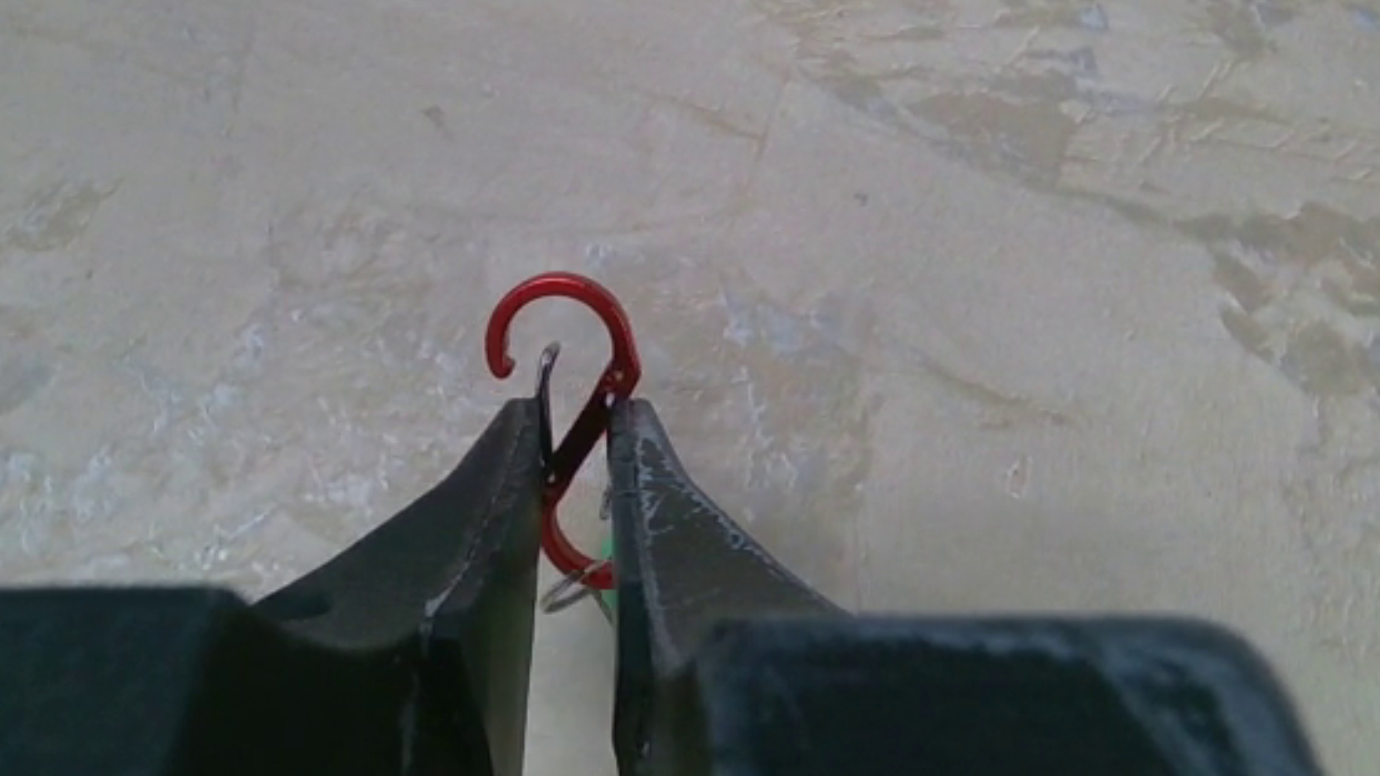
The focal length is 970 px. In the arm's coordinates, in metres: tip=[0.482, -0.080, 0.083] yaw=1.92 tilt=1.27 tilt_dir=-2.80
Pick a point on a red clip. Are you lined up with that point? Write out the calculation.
Red clip: at (563, 563)
Spot straight below the gripper: (585, 504)
Error right in the picture ≈ -0.004 m
Error up in the picture ≈ -0.013 m
Picture right, in the arm's axes = (cos(yaw), sin(yaw)) = (cos(1.92), sin(1.92)) = (-0.342, 0.940)
Picture up, in the arm's axes = (-sin(yaw), cos(yaw)) = (-0.940, -0.342)
Move = error right · picture right + error up · picture up = -0.004 · (-0.342, 0.940) + (-0.013) · (-0.940, -0.342) = (0.014, 0.001) m
New position = tip + move = (0.482, -0.080) + (0.014, 0.001) = (0.496, -0.079) m
Length of the move = √(0.014² + 0.001²) = 0.014 m
Lined up (within 0.02 m)? 0.014 < 0.02, so yes
